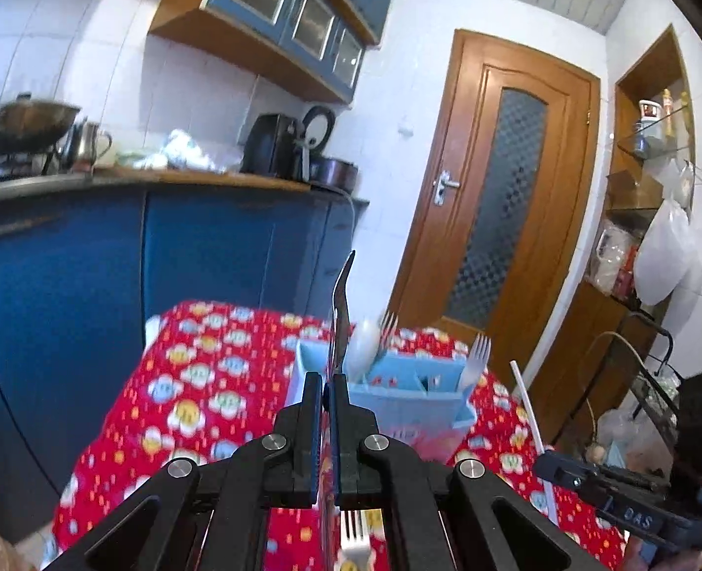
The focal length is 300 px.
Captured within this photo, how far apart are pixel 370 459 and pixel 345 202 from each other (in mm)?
1373

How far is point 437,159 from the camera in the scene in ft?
4.63

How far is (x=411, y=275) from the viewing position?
1.57 meters

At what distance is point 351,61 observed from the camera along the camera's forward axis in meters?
1.32

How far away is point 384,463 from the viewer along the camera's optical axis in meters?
0.06

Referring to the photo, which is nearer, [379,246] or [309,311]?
[309,311]

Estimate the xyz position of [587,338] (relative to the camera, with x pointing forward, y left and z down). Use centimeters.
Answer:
(103.1, -105.1, 21.3)

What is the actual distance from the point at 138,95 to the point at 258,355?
101.7 cm

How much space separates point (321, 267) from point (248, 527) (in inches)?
53.99

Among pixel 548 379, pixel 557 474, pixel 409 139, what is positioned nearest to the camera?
pixel 557 474

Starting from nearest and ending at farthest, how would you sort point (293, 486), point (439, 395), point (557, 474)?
point (293, 486), point (557, 474), point (439, 395)

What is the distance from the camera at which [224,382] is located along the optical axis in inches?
12.95

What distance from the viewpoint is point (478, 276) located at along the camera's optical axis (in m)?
1.47

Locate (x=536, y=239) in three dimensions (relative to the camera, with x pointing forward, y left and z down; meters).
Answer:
(1.327, -0.939, -0.244)

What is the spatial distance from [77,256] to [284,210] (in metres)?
0.67

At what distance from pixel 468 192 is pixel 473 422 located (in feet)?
4.42

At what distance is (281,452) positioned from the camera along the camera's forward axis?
67 millimetres

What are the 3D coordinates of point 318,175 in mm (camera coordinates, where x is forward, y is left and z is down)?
(1399, 149, -532)

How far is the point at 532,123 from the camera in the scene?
119.6 cm

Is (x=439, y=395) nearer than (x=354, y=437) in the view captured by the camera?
No

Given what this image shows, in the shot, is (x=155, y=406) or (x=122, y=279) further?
(x=122, y=279)

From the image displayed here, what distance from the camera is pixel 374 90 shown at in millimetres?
1452

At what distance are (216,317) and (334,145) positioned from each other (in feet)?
4.67
